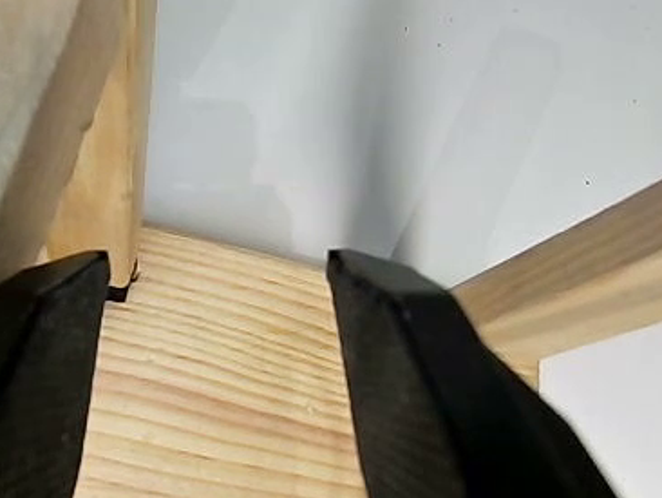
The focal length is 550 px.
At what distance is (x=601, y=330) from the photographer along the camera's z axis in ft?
0.567

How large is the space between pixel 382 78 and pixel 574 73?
11.5cm

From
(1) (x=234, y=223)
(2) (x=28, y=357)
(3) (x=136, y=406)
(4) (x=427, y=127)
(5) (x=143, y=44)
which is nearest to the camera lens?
(2) (x=28, y=357)

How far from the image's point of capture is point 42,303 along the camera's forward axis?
0.069 metres

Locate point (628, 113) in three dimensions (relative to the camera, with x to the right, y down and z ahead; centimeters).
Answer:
(15.6, -7.3, 32.3)

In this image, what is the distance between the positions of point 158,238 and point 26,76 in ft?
0.382

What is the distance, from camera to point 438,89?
27.8 centimetres

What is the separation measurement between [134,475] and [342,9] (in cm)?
22.2

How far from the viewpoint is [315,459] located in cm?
18.7

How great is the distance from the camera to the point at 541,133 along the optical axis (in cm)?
29.6

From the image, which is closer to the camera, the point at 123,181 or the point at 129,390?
the point at 123,181

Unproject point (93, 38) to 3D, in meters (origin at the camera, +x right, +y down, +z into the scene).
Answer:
(-0.039, -0.034, 0.084)

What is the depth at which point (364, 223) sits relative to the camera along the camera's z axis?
243 millimetres

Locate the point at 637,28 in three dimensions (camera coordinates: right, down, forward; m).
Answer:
(0.172, -0.126, 0.344)

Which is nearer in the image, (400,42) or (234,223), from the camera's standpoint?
(234,223)

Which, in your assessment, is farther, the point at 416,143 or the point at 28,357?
the point at 416,143

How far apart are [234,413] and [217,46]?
156 millimetres

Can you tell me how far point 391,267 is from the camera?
97 millimetres

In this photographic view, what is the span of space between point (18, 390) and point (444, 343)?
0.052 metres

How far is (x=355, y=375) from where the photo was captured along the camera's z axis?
0.308 feet

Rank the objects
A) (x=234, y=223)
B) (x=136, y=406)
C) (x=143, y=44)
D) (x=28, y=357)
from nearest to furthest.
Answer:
(x=28, y=357) → (x=143, y=44) → (x=136, y=406) → (x=234, y=223)

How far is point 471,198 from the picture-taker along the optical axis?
10.57 inches

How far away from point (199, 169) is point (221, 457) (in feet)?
0.363
